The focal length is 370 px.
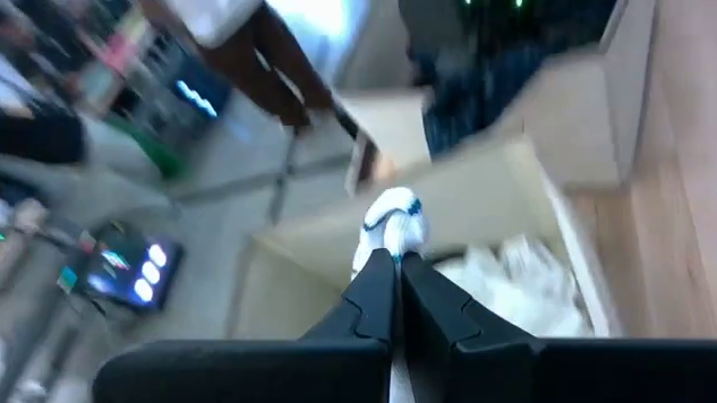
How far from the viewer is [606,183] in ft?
1.34

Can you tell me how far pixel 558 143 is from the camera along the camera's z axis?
370mm

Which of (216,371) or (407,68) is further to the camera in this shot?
(407,68)

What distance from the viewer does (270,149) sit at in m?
2.79

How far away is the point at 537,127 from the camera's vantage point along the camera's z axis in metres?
0.36

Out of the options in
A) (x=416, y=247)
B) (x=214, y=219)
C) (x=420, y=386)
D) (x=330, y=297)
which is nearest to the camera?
(x=420, y=386)

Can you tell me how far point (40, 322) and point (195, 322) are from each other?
1.05 meters

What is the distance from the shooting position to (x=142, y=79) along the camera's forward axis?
3.05 m

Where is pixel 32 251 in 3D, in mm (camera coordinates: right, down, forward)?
(-2143, 331, 2400)

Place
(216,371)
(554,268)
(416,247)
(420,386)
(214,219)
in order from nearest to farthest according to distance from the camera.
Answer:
(216,371) → (420,386) → (416,247) → (554,268) → (214,219)

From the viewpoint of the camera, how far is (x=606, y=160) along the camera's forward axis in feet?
1.24

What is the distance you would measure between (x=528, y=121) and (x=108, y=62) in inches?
136.22

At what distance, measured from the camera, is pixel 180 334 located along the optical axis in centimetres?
236.7

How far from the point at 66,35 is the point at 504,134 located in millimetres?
3590

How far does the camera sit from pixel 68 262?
243.7 centimetres

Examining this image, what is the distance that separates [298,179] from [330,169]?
0.860 feet

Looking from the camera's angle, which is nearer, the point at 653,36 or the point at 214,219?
the point at 653,36

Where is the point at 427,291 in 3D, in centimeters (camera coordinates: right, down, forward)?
(1.5, 1.9, 7.7)

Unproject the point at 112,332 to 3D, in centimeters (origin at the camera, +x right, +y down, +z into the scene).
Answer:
(-181.8, 96.8, 268.9)

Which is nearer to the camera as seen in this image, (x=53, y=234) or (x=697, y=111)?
(x=697, y=111)

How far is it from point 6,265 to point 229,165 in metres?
1.54

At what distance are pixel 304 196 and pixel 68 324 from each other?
189.2 cm

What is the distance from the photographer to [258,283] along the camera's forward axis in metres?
0.38
